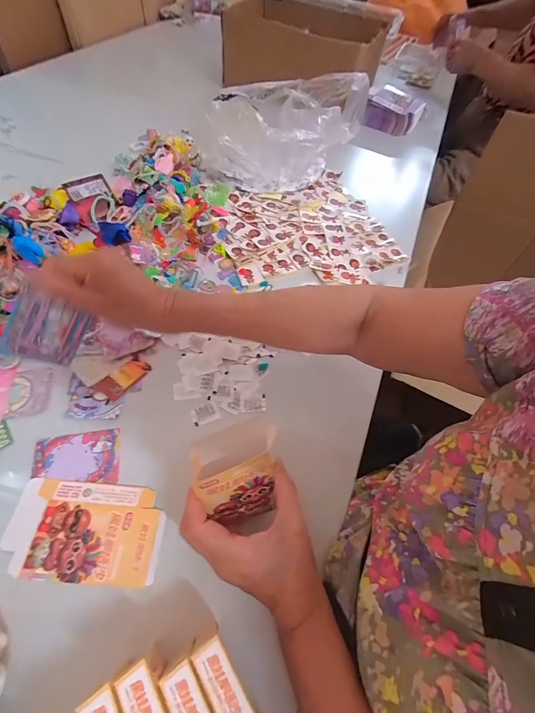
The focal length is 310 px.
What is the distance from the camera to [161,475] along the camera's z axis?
337 mm

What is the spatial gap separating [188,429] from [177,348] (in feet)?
0.37

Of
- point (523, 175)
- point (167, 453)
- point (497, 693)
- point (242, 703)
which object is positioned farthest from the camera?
point (523, 175)

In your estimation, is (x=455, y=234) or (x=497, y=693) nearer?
(x=497, y=693)

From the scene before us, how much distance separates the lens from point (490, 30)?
1.08m

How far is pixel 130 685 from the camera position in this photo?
0.20m

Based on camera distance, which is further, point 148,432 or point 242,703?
point 148,432

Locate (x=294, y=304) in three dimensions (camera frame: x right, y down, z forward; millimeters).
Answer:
(27, -52, 309)

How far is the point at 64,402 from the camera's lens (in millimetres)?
367

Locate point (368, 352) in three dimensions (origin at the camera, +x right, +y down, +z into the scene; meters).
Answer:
(0.107, -0.004, 0.331)

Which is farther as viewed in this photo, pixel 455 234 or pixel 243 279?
pixel 455 234

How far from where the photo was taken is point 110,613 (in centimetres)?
27.2

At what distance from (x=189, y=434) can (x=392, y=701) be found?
270mm

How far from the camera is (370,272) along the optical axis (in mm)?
536

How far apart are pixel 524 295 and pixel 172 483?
351 millimetres

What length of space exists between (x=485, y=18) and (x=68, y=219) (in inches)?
58.47

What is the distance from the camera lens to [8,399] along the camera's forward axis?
36.4cm

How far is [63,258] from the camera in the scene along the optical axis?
268mm

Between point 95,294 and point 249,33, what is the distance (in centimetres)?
96.5

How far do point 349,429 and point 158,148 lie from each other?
0.64 metres

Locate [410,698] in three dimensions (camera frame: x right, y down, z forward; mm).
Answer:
(82, 198, 181)

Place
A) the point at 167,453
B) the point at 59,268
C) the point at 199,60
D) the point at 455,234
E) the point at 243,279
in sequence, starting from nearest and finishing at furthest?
the point at 59,268 < the point at 167,453 < the point at 243,279 < the point at 455,234 < the point at 199,60

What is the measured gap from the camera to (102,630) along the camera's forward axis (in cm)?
26.7
